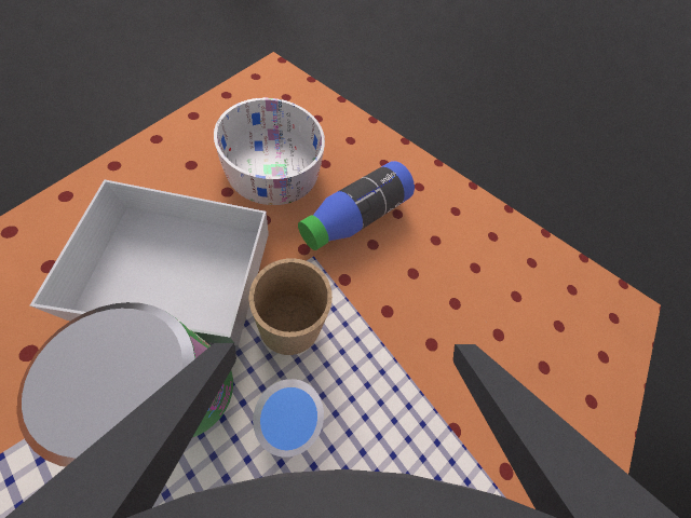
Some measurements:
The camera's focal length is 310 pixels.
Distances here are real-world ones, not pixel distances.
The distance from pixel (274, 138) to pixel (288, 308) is 193 mm.
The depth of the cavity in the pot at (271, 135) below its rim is 36 mm.
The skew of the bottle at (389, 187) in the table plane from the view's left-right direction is 39°.
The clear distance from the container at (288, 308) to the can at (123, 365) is 31 mm.
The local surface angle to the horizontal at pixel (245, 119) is 88°.
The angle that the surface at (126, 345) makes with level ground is 0°.
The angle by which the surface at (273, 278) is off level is 90°.
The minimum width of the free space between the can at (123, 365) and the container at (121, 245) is 3 mm.
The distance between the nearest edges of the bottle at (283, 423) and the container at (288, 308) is 23 mm.
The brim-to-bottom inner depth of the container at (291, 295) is 72 mm.
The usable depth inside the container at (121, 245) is 39 mm.
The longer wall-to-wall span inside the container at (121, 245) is 128 mm.
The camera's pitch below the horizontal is 63°.
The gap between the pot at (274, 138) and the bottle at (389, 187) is 27 mm.
